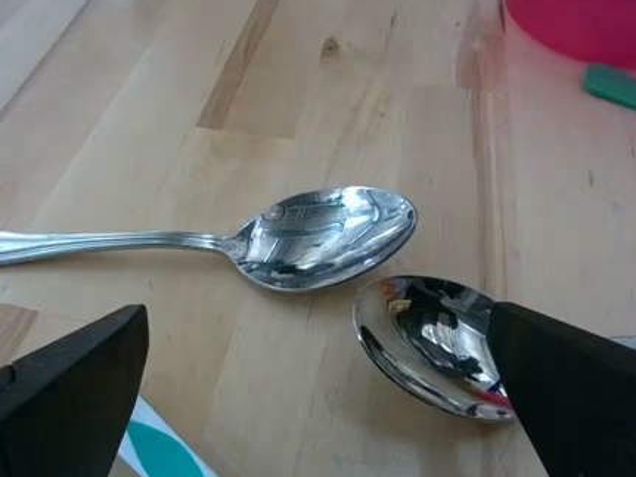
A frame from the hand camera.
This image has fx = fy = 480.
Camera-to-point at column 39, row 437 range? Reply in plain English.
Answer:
The point at column 39, row 437 is at a depth of 6 centimeters.
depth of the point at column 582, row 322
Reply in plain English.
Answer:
The z-distance from the camera to the point at column 582, row 322 is 16 centimeters.
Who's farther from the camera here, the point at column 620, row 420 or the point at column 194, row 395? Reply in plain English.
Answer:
Out of the point at column 620, row 420 and the point at column 194, row 395, the one further from the camera is the point at column 194, row 395.
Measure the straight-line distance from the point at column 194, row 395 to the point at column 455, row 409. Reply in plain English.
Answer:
The vector from the point at column 194, row 395 to the point at column 455, row 409 has a length of 7 centimeters.
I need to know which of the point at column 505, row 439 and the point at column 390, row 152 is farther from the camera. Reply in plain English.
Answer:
From the camera's viewpoint, the farther of the point at column 505, row 439 and the point at column 390, row 152 is the point at column 390, row 152.
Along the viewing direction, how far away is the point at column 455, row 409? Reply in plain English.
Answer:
The depth at the point at column 455, row 409 is 13 centimeters.
